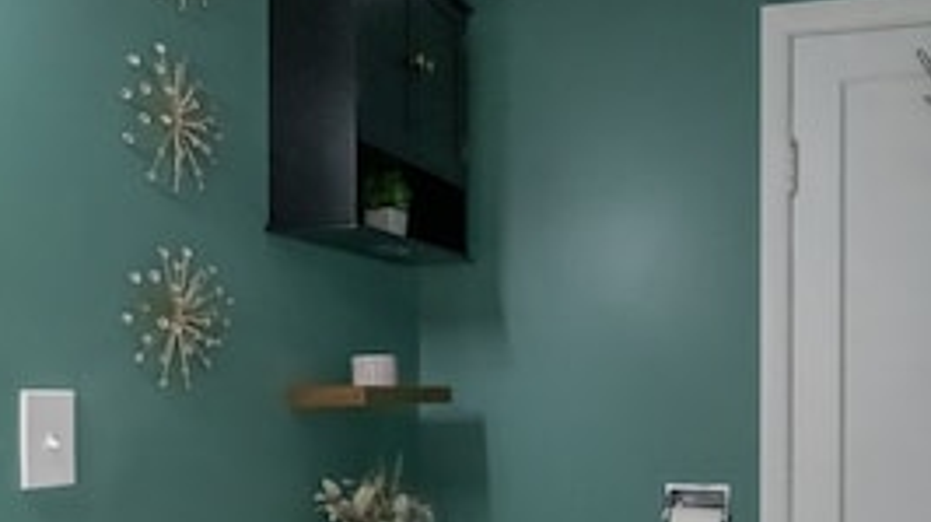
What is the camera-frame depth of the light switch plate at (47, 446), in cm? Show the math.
Edge pixels: (44, 388), (46, 490)
True size parallel to the image plane ≈ 14.2 cm
Apparent size = √((46 − 44)² + (490 − 388)²) = 102 px
Focal length ≈ 990 px
Depth = focal length × true size / apparent size = 990 × 14.2 / 102 = 137.8 cm
